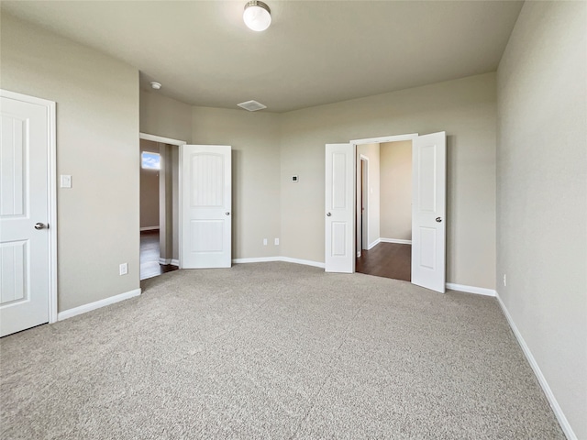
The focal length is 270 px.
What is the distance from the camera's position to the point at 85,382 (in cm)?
171

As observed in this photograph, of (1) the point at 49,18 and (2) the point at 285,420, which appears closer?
(2) the point at 285,420

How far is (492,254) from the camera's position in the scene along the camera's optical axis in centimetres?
331

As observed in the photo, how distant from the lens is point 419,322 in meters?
2.57

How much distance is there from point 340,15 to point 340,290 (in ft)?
9.62

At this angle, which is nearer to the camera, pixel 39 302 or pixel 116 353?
pixel 116 353

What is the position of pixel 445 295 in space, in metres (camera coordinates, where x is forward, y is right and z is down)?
(3.30, 1.87, 0.93)

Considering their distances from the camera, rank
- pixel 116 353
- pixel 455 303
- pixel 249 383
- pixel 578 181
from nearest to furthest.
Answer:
pixel 578 181, pixel 249 383, pixel 116 353, pixel 455 303

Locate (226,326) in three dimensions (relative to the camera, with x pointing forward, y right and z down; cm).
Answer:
(247, -62, 98)

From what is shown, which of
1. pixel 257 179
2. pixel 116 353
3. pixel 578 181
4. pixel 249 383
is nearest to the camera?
pixel 578 181

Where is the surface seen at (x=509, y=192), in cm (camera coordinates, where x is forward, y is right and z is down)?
(256, 207, -26)

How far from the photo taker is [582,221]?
49.4 inches

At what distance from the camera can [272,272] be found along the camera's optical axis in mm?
4305

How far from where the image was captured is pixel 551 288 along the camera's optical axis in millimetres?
1595

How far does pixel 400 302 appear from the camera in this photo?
308 cm

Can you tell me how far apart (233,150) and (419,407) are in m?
4.50

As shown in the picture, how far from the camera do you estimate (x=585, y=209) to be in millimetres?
1226

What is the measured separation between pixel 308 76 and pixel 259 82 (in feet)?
2.28

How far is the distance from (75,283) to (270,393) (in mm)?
2407

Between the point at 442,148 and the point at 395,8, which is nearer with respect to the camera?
the point at 395,8

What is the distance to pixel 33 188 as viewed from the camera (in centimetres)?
244

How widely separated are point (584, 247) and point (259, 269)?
387cm

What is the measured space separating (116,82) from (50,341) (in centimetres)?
268
